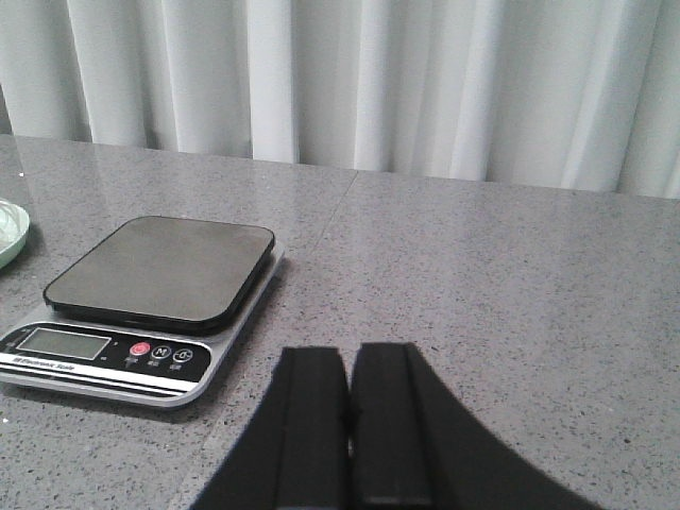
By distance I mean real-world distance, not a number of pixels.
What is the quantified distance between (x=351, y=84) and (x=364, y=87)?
26 millimetres

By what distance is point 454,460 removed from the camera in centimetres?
7.2

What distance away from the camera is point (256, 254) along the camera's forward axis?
0.423m

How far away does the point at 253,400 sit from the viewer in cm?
33.1

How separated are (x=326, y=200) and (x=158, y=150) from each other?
299mm

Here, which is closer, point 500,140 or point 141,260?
point 141,260

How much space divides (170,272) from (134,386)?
0.350 feet

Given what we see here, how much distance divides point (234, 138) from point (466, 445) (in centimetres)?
74.3

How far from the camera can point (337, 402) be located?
8.9cm

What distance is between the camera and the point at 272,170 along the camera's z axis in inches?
27.80

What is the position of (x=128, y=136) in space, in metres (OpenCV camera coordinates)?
(-0.310, -0.158, 0.782)

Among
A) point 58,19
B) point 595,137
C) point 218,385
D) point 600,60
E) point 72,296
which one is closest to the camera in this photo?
point 218,385

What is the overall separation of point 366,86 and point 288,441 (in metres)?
0.635

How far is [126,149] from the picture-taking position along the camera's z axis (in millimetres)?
769

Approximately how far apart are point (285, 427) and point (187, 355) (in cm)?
27.0

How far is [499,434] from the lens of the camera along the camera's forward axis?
1.023ft

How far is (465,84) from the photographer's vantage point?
2.119ft

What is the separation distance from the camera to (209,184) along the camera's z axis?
2.157ft

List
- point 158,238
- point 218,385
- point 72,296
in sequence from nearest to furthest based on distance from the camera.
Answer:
point 218,385 → point 72,296 → point 158,238

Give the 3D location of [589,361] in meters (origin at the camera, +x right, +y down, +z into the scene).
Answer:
(0.178, 0.084, 0.372)

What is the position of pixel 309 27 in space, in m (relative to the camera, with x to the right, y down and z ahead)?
(-0.034, -0.274, 0.668)

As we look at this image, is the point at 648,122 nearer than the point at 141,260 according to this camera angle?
No

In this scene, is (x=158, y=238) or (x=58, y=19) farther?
(x=58, y=19)
